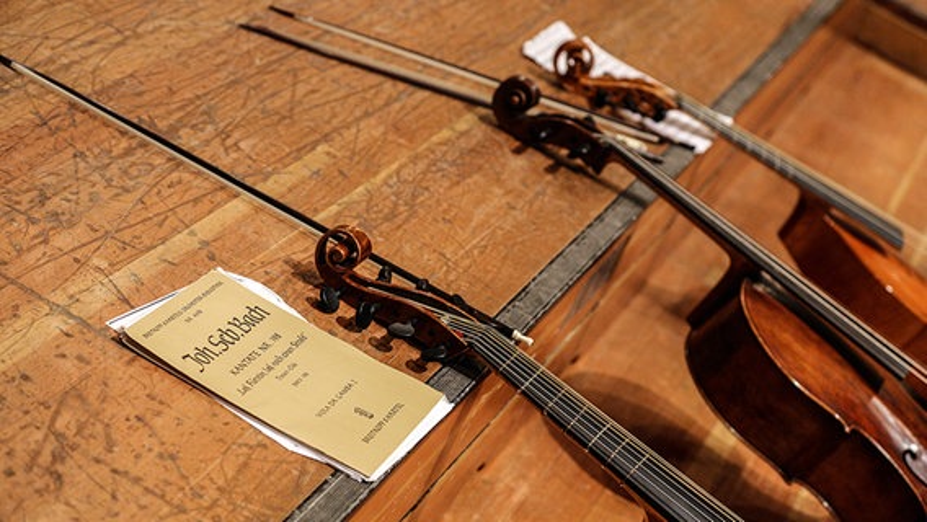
**Which is bigger, really: the cello scroll near column 607, row 85 or the yellow sheet music cover near column 288, row 374?**
The yellow sheet music cover.

**Order the cello scroll near column 607, row 85 and the yellow sheet music cover near column 288, row 374 by distance to the camera: which is closest?**
The yellow sheet music cover.

